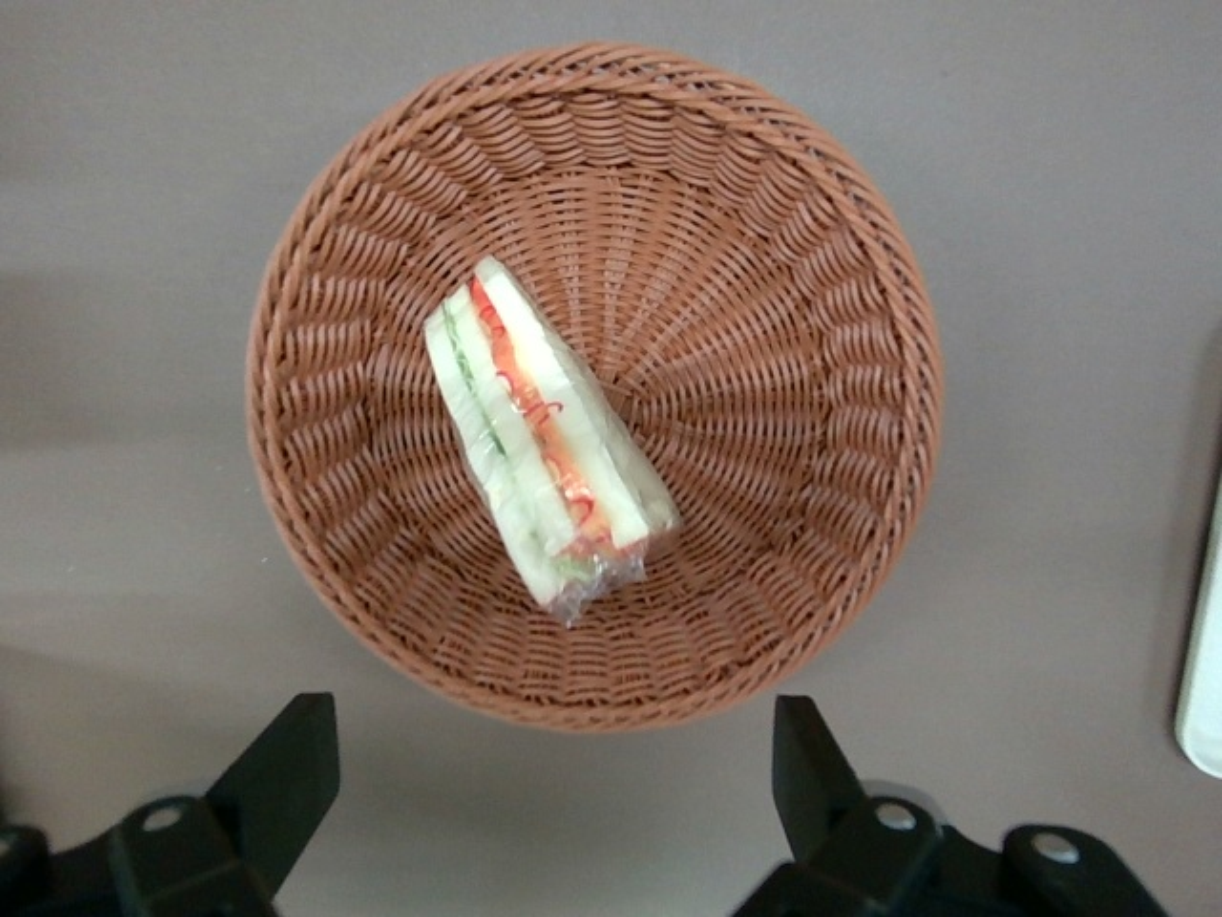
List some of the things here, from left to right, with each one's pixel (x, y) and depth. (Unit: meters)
- wrapped sandwich: [577, 509], 0.253 m
- brown wicker basket: [758, 318], 0.339 m

